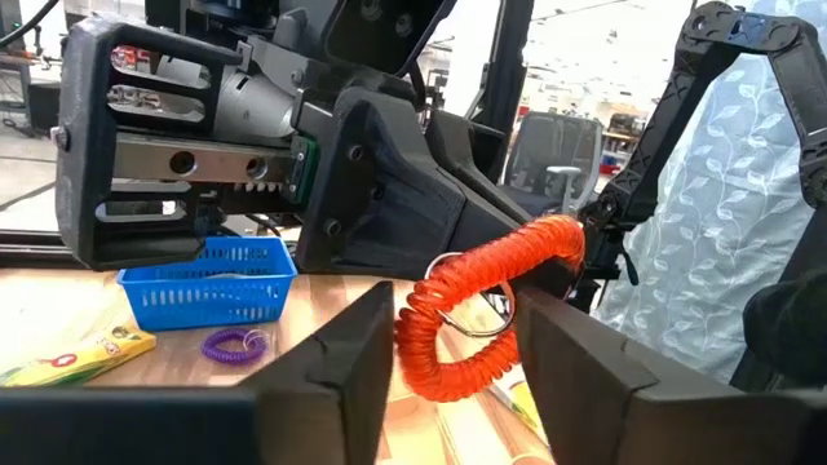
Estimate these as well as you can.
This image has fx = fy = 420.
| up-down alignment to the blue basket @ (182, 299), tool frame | down: 13.0 cm |
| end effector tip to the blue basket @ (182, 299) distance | 35.6 cm |
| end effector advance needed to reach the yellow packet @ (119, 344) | 19.2 cm |
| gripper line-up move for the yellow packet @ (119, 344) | left: 25.5 cm, down: 14.5 cm |
